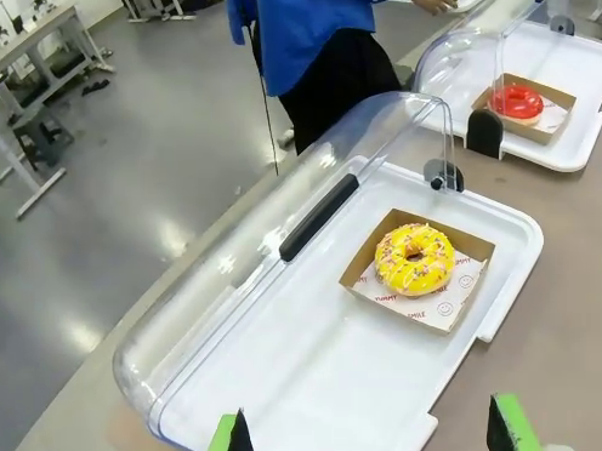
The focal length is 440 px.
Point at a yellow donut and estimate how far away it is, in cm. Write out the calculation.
Location: (416, 255)
Endpoints: (375, 260), (454, 260)
Span in the image = 454 - 375 = 79 px
Actual span: about 9.2 cm
Distance from the camera = focal length * actual span / span in the image = 440 * 9.2 / 79 = 51.2 cm
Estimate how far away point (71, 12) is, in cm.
282.9
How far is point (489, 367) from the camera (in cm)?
45.2
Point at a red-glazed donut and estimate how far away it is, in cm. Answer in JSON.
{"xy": [518, 103], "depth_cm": 63.2}
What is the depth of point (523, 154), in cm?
58.3
